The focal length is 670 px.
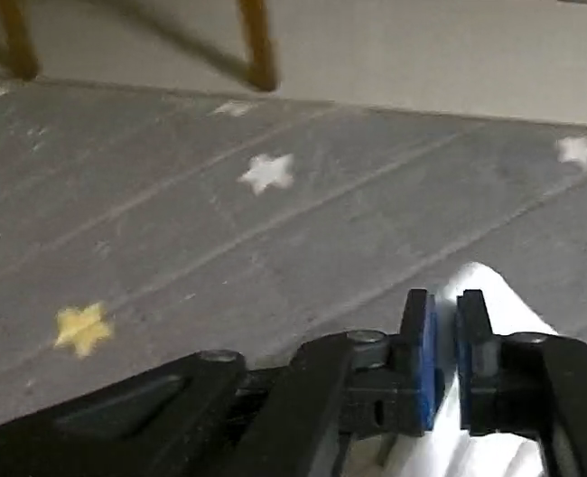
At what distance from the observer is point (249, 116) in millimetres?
323

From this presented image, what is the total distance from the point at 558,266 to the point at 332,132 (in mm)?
122

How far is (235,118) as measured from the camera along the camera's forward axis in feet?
1.060

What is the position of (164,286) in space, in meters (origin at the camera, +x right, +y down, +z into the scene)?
(-0.050, 0.019, 0.258)

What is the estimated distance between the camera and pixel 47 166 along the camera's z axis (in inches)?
12.64

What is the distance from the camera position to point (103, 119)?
1.116 ft

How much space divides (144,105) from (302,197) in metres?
0.116

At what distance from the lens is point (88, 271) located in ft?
0.884

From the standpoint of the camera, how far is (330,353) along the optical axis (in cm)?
9.9

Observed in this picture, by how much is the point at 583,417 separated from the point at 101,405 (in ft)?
0.183

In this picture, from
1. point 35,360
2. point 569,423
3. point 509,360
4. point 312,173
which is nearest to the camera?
point 569,423

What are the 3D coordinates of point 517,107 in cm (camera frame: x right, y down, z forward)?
(46.4, -27.2, 133.0)

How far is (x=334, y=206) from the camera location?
273 millimetres

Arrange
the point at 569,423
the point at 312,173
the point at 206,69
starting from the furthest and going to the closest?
the point at 206,69
the point at 312,173
the point at 569,423

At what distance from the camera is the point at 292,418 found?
75mm

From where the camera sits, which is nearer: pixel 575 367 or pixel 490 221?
pixel 575 367

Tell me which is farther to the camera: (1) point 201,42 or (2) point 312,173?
(1) point 201,42

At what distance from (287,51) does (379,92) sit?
30.5 centimetres

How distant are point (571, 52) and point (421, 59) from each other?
356 mm

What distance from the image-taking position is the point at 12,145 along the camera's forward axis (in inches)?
13.30

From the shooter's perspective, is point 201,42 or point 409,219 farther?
point 201,42

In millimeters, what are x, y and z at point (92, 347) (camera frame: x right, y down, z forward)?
(-76, 42, 244)

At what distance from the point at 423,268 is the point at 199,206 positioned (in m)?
0.100
